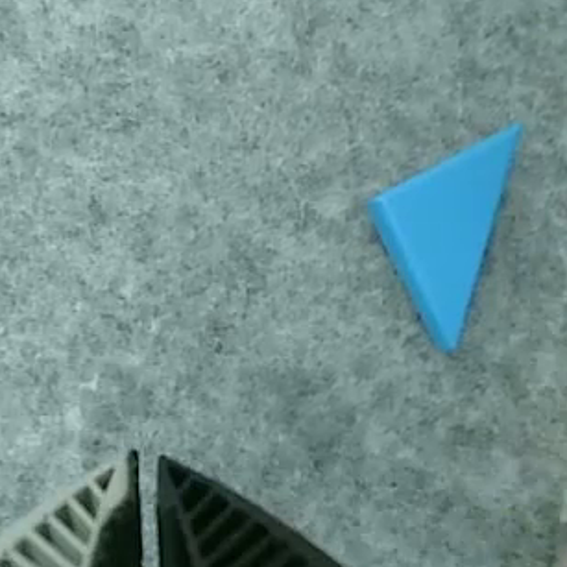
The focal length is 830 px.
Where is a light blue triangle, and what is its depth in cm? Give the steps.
Position in the image: (447, 235)
Opposite edges: (370, 204), (489, 240)
Size in pixels = √((489 - 370)² + (240 - 204)²) = 124 px
True size ≈ 2.5 cm
Distance = focal length × true size / size in pixels = 830 × 2.5 / 124 = 16.7 cm
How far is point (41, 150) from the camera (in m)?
0.170
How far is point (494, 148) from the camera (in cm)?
17.0
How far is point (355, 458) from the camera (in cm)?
17.1
